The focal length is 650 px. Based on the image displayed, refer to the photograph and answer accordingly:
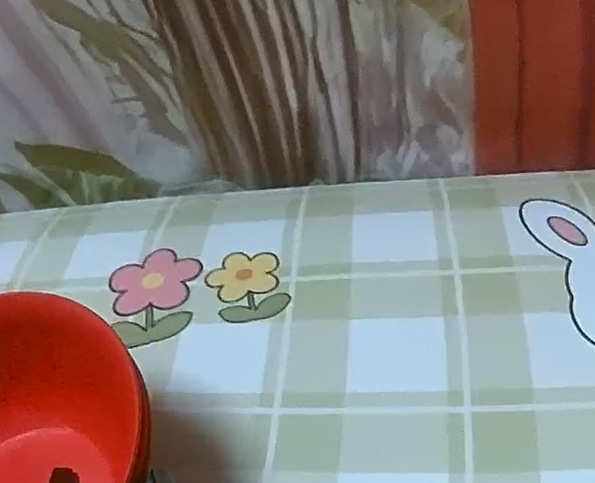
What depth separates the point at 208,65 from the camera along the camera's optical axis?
0.316 metres

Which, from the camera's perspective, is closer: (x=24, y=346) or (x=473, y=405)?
(x=24, y=346)

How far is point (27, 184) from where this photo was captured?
0.383 meters

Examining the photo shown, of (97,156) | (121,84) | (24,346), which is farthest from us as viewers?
(97,156)

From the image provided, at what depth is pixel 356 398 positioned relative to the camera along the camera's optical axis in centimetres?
23.0

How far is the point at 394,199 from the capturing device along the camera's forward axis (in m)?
0.308

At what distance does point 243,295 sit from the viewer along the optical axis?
0.274 m

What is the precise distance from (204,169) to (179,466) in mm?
194

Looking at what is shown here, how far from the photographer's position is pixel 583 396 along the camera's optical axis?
214 mm

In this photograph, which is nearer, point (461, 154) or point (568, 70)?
point (568, 70)

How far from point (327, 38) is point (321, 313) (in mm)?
129

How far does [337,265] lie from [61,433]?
0.433 feet

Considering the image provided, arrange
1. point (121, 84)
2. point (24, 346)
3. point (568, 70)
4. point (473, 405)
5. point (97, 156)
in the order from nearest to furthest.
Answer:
point (24, 346) → point (473, 405) → point (568, 70) → point (121, 84) → point (97, 156)

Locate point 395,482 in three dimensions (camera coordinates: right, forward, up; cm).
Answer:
(3.5, 20.4, -7.6)

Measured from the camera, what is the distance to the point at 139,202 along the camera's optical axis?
0.345 meters

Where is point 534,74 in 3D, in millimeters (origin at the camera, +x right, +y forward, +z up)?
(117, 298, 80)

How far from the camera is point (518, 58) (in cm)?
29.4

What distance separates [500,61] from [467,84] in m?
0.021

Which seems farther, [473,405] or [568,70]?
[568,70]

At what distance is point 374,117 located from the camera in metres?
0.333

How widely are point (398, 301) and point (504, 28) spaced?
0.136 m

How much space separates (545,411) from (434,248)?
0.287 feet

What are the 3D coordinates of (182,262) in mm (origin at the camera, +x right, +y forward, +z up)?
(-52, 294, -9)
